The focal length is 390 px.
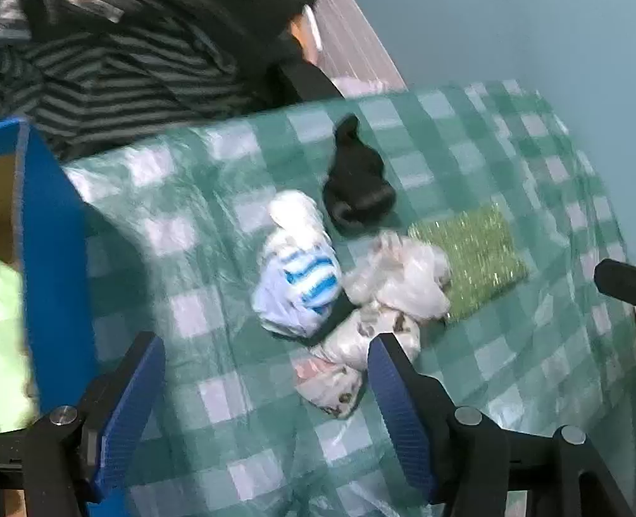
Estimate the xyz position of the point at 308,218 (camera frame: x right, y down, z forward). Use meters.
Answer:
(-0.006, -0.026, 0.251)

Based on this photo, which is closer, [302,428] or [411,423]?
[411,423]

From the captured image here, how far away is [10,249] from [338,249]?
251 mm

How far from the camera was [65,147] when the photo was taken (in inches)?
16.68

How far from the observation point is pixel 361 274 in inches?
9.68

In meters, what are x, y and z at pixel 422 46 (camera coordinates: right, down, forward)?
(0.217, -0.406, 0.661)

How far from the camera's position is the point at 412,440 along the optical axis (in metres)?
0.083

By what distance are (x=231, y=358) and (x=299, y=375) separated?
0.047 metres

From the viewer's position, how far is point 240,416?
23.8cm

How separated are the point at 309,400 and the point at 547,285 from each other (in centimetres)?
24.7

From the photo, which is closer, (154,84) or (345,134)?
(345,134)

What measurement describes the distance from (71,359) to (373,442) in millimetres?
203

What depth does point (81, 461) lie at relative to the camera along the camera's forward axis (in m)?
0.060

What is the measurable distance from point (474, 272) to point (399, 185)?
95 millimetres

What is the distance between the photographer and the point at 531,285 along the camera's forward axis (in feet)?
1.058

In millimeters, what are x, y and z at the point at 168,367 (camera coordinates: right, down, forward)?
(-96, 73, 235)

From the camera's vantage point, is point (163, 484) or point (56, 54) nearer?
point (163, 484)

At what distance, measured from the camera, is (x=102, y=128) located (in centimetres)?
42.0

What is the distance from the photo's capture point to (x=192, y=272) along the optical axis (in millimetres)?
257

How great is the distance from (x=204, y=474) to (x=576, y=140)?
20.90 inches

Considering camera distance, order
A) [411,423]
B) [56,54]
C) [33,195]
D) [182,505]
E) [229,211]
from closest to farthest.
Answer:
[411,423]
[33,195]
[182,505]
[229,211]
[56,54]

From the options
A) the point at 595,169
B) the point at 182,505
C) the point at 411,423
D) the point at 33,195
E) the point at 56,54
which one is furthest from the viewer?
the point at 595,169

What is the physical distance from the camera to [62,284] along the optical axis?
7.08 inches
